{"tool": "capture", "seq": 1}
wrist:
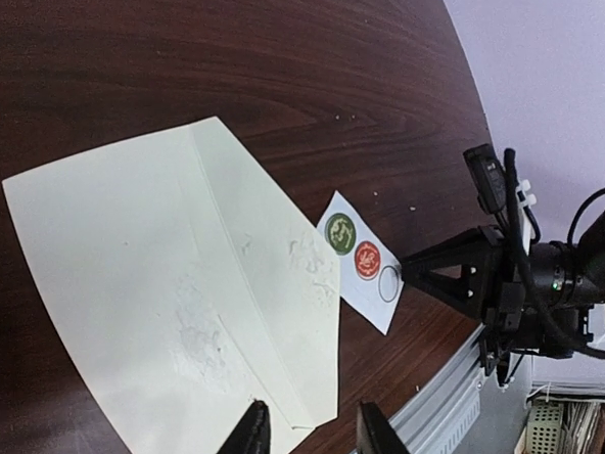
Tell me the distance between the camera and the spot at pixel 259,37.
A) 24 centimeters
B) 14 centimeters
A) 24 centimeters
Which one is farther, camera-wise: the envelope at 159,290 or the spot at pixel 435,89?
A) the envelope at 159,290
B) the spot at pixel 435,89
B) the spot at pixel 435,89
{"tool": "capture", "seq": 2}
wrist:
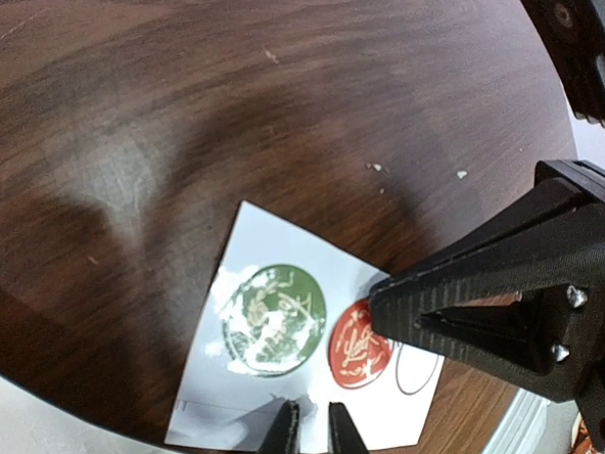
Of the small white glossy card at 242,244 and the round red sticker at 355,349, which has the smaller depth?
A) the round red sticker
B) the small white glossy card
B) the small white glossy card
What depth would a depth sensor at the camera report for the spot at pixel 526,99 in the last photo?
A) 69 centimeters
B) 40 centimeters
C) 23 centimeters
C) 23 centimeters
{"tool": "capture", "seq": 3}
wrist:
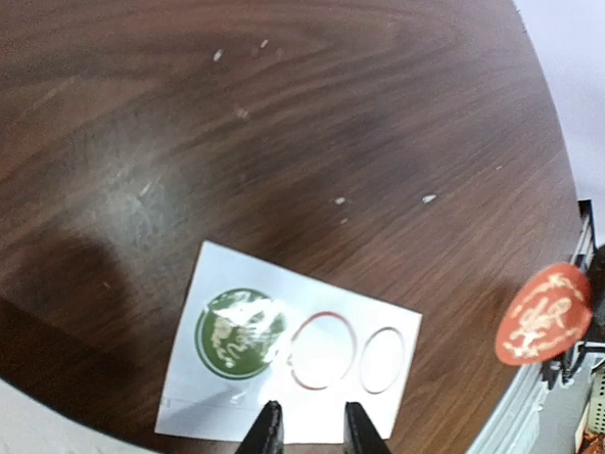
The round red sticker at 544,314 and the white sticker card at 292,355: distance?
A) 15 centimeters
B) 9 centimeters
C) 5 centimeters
B) 9 centimeters
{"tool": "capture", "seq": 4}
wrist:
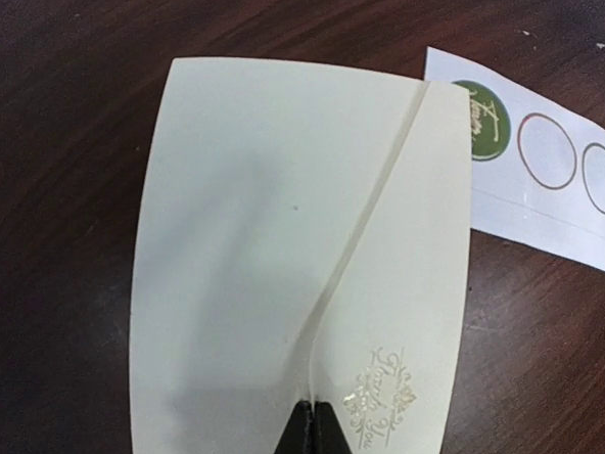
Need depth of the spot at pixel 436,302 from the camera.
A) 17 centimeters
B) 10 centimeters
B) 10 centimeters
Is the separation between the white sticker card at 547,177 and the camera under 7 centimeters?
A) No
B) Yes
A) No
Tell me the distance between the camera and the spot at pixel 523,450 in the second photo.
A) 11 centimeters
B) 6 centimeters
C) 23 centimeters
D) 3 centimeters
C) 23 centimeters
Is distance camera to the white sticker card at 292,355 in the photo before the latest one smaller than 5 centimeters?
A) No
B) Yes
A) No
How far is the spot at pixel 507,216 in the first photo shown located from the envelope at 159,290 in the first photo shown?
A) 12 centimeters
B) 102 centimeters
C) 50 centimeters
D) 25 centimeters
D) 25 centimeters
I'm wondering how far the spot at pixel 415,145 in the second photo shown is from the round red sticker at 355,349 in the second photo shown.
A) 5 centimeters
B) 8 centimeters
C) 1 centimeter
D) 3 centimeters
B) 8 centimeters
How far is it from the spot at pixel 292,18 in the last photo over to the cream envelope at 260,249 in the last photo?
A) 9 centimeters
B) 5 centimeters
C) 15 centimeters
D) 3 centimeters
A) 9 centimeters
